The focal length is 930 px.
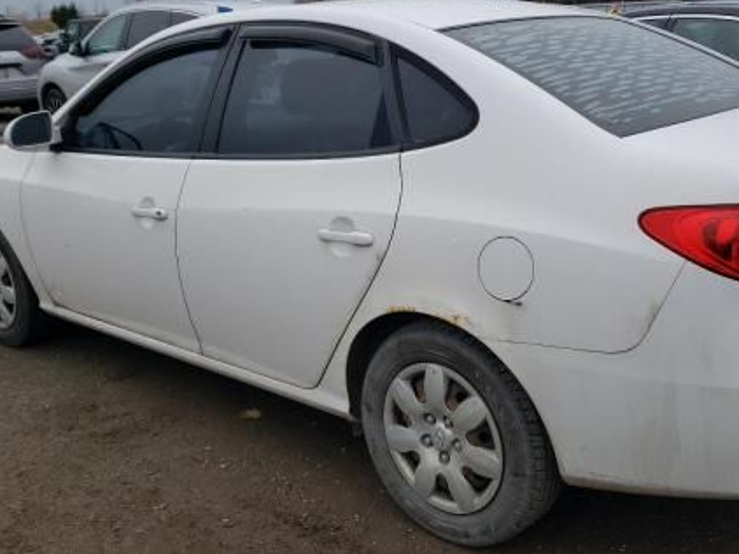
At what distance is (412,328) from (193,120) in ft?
4.26

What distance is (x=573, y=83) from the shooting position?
2.65 meters

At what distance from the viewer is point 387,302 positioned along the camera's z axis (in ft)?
8.86

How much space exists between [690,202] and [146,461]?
7.34 ft

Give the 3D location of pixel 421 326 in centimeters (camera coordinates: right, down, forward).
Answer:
(15, 14, 267)

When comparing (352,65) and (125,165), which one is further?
(125,165)

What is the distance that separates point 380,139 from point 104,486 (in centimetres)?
158

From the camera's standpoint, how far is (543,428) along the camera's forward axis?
97.9 inches

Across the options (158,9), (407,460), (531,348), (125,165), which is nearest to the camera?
(531,348)

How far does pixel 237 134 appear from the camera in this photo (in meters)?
3.29

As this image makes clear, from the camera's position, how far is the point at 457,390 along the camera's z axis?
8.69ft

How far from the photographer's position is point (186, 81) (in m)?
3.58

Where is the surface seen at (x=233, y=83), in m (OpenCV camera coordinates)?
(-0.48, -0.69, 3.35)

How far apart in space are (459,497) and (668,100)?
52.4 inches

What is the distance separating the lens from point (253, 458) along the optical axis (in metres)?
3.48

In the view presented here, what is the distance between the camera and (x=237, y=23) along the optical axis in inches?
134

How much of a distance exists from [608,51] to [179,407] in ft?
7.35

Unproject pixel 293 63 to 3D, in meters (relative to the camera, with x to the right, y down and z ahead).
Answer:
(-0.26, -0.73, 3.19)

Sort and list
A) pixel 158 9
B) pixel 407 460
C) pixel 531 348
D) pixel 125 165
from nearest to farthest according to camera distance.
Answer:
pixel 531 348 → pixel 407 460 → pixel 125 165 → pixel 158 9

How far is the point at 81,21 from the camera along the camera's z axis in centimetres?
2164

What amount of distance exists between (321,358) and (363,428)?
26 centimetres
